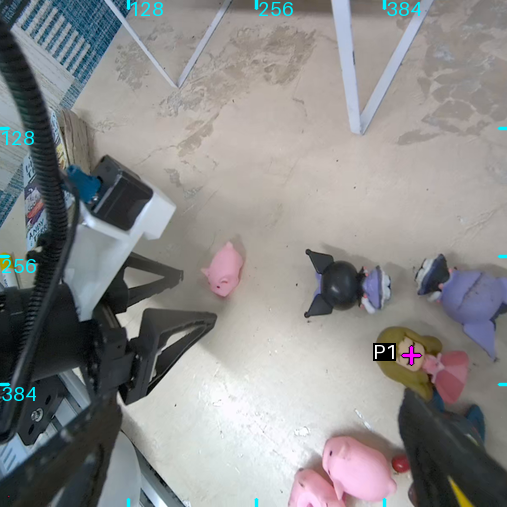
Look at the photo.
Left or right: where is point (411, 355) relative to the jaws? It's right for point (411, 355).
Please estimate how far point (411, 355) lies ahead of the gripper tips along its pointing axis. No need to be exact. Around 8 centimeters to go.
